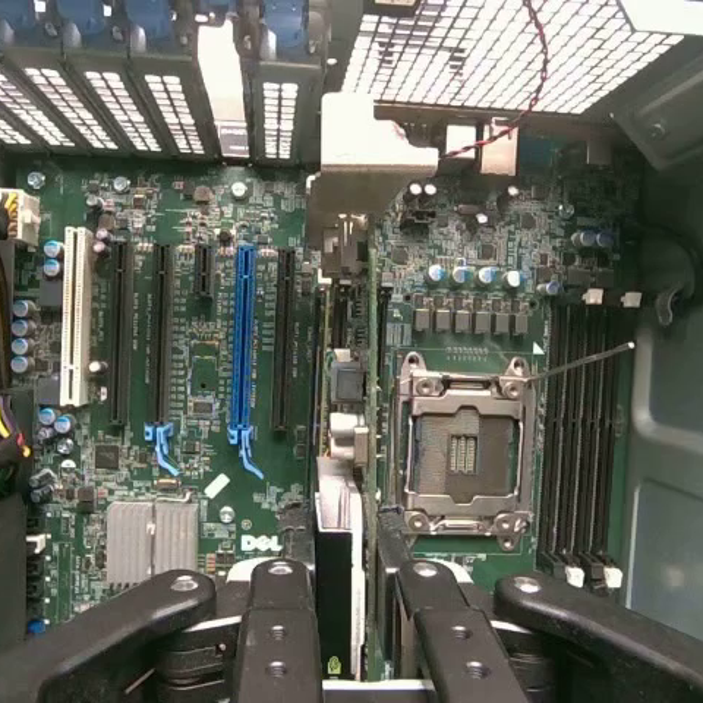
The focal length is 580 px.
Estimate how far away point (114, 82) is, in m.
0.200
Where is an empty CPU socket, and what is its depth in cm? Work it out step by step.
Pixel: (467, 445)
Opposite edges: (459, 533), (466, 373)
Size in pixels = sqrt((466 - 459)^2 + (533 - 373)^2) = 160 px
Actual size: about 8.3 cm
Depth = focal length * actual size / size in pixels = 580 * 8.3 / 160 = 30.1 cm
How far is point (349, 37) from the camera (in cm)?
20.2
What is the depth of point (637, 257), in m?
0.307
